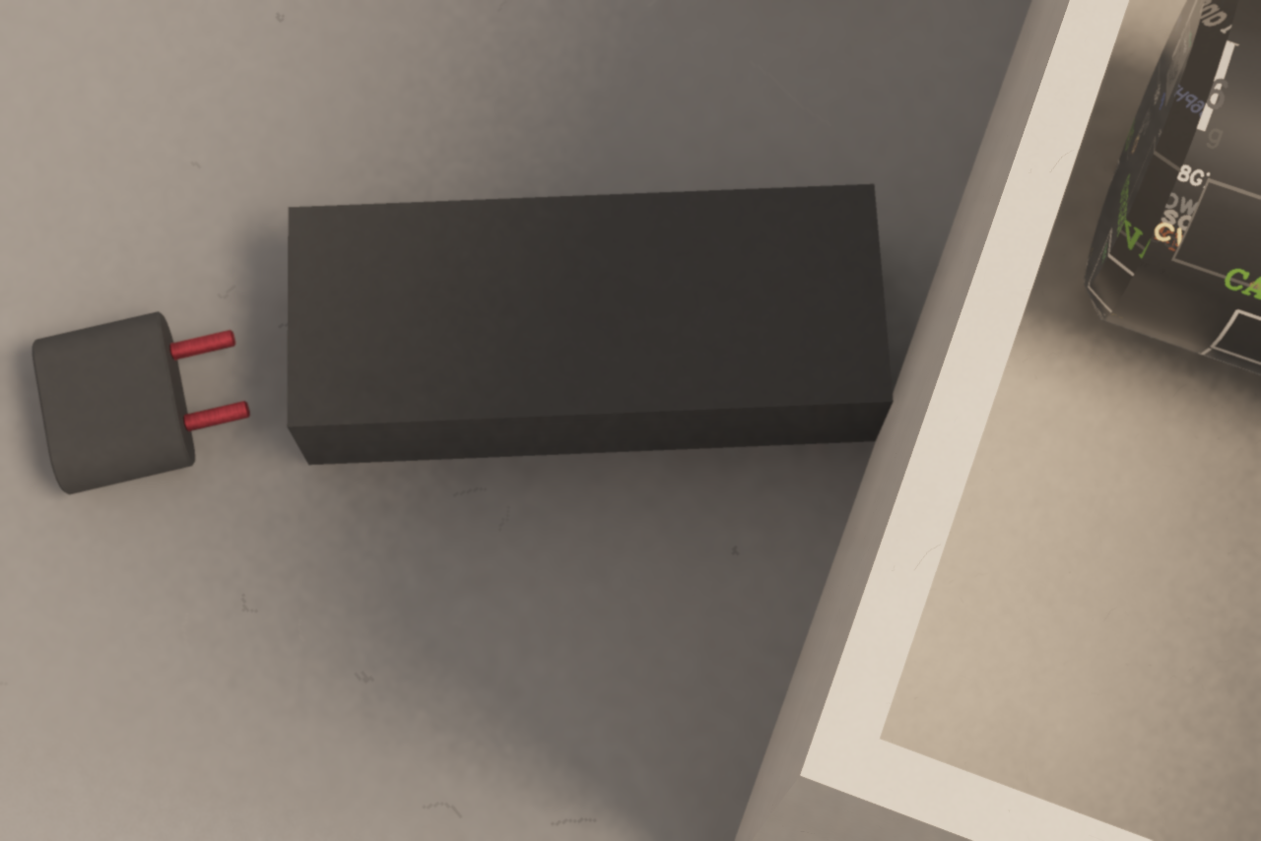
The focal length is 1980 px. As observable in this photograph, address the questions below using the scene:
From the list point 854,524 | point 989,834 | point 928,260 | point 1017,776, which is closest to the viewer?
point 989,834

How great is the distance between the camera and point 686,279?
0.471m

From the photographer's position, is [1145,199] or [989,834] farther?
[1145,199]

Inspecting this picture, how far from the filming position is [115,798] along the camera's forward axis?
18.42 inches

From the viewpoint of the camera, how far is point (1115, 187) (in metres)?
0.487

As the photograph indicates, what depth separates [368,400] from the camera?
0.462 metres

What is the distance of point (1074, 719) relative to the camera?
0.471 m

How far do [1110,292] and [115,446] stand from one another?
23.6 cm

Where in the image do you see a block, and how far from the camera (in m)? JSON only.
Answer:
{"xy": [586, 324], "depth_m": 0.467}

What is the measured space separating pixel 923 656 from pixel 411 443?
133 mm

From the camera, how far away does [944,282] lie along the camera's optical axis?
1.316ft

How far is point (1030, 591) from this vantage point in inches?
18.91

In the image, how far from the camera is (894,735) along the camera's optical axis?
470 mm

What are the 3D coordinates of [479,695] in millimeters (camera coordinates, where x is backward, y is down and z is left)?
(-475, 66, 36)

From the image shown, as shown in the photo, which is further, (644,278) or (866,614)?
(644,278)

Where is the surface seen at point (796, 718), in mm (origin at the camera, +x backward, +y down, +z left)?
(-343, 52, -29)

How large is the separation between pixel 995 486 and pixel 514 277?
12.9 centimetres

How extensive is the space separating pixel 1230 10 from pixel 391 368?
204 millimetres
